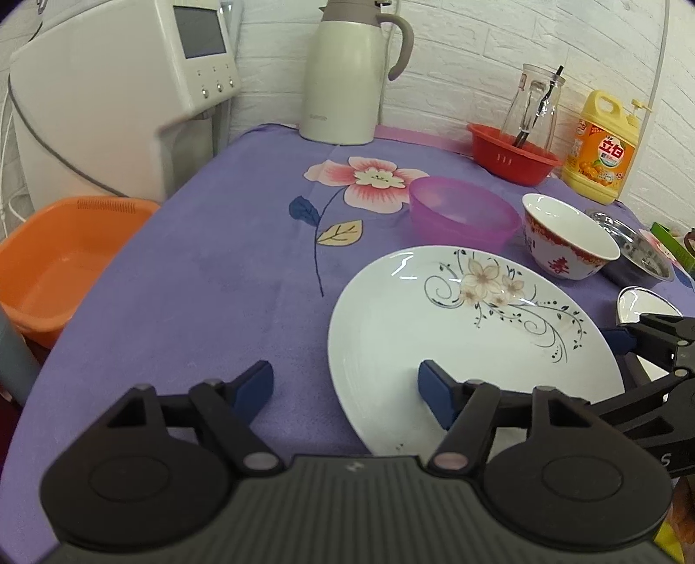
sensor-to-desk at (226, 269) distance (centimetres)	21
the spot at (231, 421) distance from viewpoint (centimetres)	7
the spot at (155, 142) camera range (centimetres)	37
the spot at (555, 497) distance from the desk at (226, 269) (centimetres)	22
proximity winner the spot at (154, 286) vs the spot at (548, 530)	spot at (548, 530)
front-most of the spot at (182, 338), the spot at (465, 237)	spot at (182, 338)
